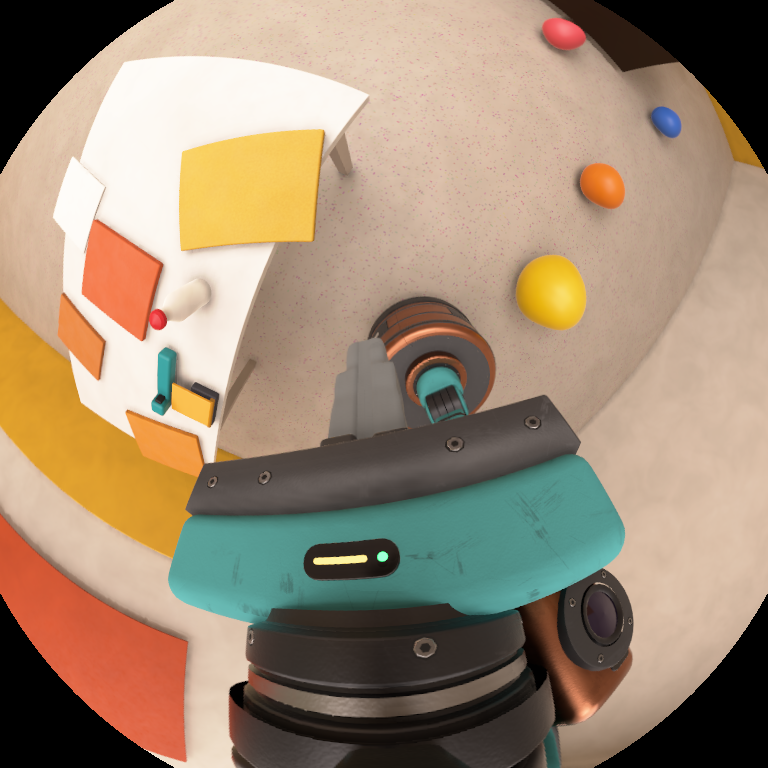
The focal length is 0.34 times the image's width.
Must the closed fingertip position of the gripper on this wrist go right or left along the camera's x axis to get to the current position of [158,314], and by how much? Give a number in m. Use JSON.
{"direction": "left", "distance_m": 0.404}

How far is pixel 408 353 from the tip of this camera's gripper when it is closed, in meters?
0.891

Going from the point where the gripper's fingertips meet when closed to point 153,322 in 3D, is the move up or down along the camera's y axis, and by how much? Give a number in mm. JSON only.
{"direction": "up", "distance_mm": 96}

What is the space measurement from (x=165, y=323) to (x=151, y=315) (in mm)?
34

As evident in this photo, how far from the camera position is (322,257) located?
1177mm

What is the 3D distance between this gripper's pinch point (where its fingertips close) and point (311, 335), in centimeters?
135.6

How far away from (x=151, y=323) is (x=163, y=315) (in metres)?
0.029

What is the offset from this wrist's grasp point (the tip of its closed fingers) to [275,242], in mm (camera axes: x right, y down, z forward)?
(-216, -276, 309)

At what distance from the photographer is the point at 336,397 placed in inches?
4.24

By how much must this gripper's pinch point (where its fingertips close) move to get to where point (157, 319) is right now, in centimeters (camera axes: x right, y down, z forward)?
(-40.5, -10.1, 19.5)

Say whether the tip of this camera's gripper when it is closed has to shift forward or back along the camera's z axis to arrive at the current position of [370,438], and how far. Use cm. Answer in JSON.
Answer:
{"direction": "back", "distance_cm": 8.4}

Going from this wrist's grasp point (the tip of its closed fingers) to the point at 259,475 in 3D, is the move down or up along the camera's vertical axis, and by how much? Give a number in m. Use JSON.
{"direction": "down", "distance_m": 0.042}

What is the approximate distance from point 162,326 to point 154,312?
0.105 ft

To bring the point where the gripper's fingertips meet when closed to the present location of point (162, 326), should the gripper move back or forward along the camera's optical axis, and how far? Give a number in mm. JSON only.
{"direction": "forward", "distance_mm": 209}

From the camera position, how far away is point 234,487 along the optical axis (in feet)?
0.204

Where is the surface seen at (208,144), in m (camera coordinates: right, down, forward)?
(-0.354, -0.484, 0.285)

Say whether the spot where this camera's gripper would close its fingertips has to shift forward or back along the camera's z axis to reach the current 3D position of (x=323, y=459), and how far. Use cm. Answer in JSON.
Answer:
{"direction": "back", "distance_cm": 8.7}

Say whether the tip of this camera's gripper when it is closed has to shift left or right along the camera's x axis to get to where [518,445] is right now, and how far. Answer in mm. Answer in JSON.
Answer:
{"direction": "right", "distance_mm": 40}

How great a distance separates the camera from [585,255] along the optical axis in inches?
46.37

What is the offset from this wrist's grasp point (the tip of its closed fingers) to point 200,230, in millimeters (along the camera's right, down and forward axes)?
(-380, -308, 244)
